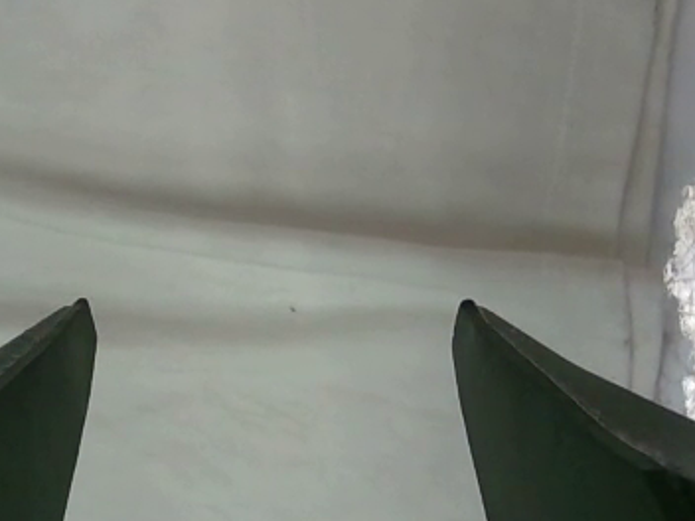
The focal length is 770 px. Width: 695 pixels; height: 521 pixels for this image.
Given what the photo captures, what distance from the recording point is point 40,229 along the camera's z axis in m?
0.297

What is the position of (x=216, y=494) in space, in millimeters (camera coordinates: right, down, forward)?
(-50, 89, 295)

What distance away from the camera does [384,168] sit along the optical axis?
0.249m

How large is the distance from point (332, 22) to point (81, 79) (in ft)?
0.330

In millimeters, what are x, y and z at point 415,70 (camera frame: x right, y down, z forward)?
(21, -59, 240)

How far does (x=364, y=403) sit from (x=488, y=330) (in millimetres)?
141

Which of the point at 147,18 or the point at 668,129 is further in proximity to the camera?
the point at 147,18

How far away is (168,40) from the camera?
26.4cm

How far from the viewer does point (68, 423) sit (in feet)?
0.427

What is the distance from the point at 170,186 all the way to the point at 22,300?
88 millimetres

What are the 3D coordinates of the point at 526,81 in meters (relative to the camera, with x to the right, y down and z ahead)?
(0.052, -0.053, 0.231)

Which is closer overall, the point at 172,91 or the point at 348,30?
the point at 348,30

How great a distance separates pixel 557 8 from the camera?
0.224 meters

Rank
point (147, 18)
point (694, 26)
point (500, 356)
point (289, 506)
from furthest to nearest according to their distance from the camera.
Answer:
point (289, 506), point (147, 18), point (694, 26), point (500, 356)

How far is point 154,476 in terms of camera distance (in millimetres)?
302

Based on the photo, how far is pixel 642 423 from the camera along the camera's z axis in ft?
0.307

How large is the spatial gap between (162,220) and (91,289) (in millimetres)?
44

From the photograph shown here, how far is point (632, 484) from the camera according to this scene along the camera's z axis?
0.079 meters

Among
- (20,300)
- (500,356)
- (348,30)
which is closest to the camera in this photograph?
(500,356)

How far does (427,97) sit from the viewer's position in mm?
240

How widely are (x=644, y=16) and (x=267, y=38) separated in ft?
0.376

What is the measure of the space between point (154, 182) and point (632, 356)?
6.65 inches

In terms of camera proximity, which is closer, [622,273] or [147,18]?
[622,273]
